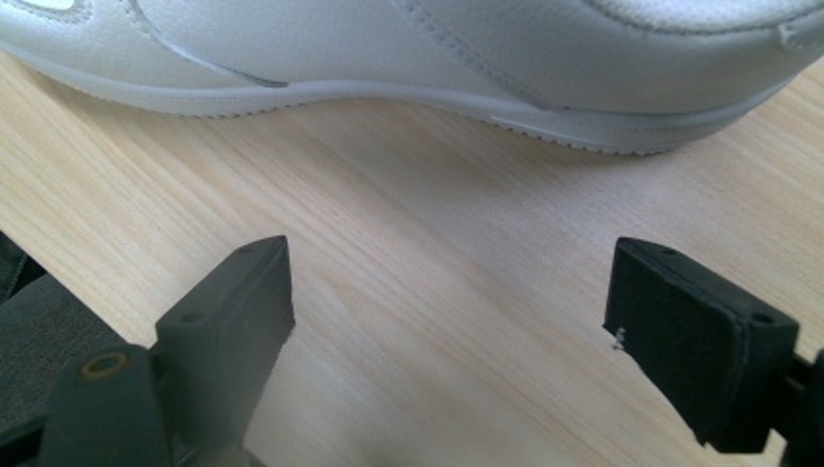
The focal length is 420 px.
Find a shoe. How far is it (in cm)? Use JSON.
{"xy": [605, 74], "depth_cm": 8.7}
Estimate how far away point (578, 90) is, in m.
0.096
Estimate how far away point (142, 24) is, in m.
0.108
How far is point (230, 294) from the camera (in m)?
0.073
